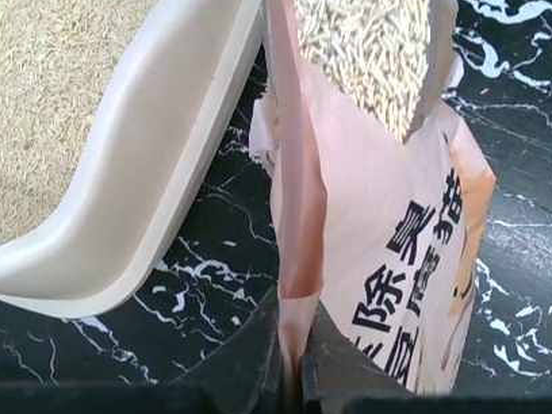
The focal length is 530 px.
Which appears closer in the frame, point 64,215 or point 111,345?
point 64,215

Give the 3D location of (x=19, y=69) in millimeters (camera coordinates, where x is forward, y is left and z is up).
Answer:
(432, 204, 109)

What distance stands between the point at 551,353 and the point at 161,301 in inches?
11.46

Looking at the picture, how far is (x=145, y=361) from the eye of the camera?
0.42 m

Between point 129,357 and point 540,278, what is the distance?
0.32 m

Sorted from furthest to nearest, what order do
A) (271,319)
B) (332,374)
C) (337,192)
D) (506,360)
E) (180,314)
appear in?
(180,314) → (506,360) → (337,192) → (271,319) → (332,374)

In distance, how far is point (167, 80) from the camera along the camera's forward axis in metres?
0.30

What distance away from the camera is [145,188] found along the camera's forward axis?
321 millimetres

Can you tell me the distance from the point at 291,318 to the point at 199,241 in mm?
313

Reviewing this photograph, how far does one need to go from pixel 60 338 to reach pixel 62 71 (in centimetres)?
21.7

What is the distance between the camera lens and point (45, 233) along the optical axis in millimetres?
281

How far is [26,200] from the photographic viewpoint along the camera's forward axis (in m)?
0.43

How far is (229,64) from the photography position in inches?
13.09

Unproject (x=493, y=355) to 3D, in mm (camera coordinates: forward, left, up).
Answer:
(359, -153, -104)

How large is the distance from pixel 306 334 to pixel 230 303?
312mm

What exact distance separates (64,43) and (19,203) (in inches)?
5.18

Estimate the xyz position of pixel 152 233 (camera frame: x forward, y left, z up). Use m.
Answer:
(0.338, 0.078, -0.017)

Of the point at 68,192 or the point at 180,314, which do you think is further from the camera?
the point at 180,314

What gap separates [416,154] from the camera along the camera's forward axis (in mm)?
179

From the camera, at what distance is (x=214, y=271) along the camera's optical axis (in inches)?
16.27

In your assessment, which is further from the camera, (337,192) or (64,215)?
(64,215)

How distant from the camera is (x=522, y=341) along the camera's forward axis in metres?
0.35

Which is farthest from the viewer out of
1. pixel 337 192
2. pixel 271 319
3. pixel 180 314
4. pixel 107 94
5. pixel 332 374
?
pixel 180 314
